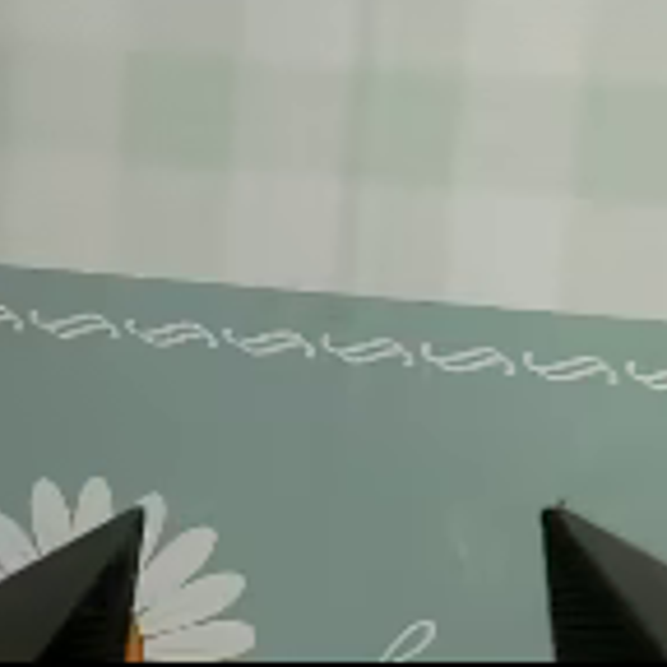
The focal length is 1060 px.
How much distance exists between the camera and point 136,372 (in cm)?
39.2

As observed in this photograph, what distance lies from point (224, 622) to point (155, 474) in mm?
60

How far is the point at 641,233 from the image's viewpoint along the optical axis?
0.376 meters

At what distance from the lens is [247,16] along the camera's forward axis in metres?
0.379

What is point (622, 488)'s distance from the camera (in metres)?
0.379

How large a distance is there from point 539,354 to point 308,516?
103 millimetres

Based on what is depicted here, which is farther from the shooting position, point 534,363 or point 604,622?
point 534,363

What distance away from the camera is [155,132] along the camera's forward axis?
1.266 ft

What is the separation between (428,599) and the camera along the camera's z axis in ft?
1.265

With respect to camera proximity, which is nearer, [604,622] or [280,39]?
[604,622]

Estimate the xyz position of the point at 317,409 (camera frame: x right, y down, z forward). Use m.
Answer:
(-0.006, 0.028, 0.388)

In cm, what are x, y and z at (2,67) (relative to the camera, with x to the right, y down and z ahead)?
(-12.1, -9.7, 38.8)

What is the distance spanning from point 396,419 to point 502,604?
0.253 ft

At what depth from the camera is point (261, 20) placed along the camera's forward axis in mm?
379

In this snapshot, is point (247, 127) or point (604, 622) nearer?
point (604, 622)

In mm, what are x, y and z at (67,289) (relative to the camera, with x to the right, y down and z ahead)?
(-98, -16, 392)

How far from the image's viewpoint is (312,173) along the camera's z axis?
38.3 cm

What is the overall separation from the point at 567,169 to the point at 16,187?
0.200 meters

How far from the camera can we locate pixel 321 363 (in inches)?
15.24

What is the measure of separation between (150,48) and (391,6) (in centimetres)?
8.8

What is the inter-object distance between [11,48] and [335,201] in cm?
13.1
